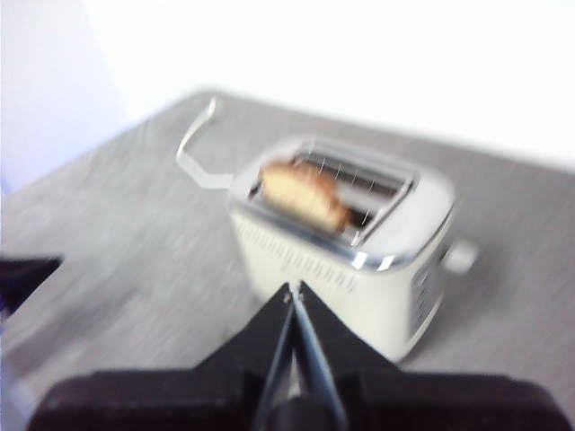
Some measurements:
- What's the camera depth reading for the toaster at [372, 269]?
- ~14.8 inches
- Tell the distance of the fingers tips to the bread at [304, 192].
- ~11.8 inches
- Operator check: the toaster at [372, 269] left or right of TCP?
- right
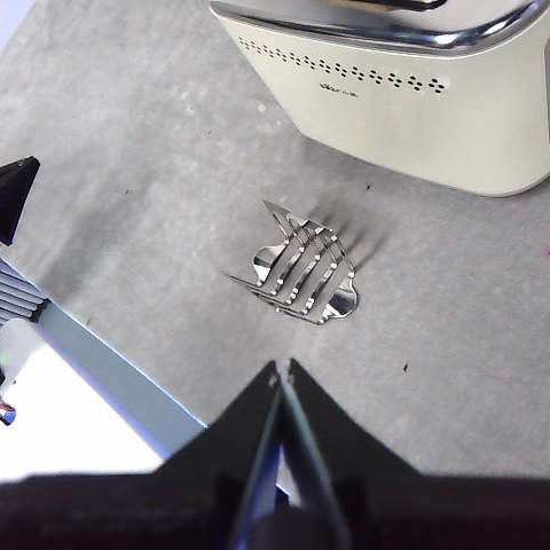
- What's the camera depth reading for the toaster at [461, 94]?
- ~11.5 inches
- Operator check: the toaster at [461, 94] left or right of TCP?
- right
